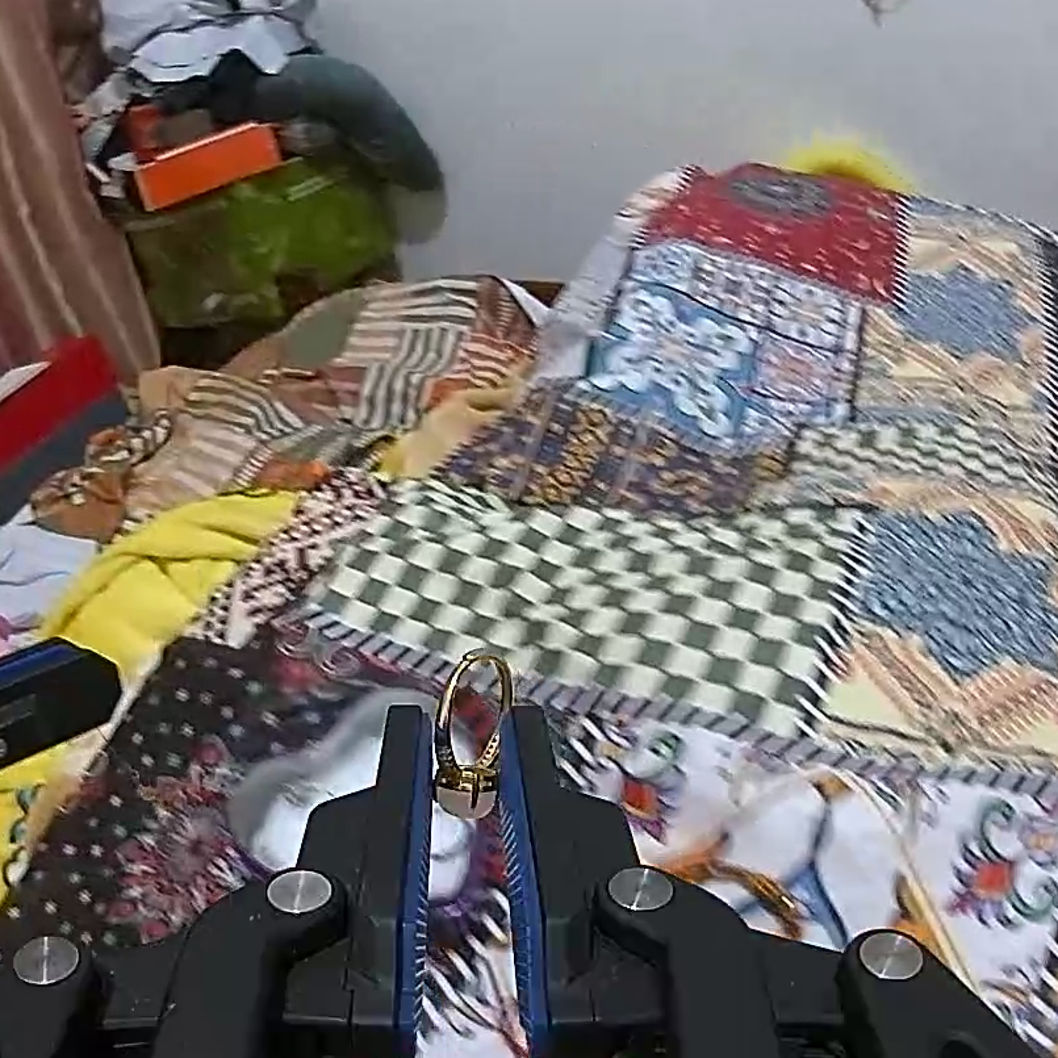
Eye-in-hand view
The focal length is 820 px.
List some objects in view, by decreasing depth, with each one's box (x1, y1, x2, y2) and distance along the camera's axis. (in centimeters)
- green bag: [125, 158, 394, 329]; 152.9 cm
- orange box: [134, 124, 283, 212]; 139.1 cm

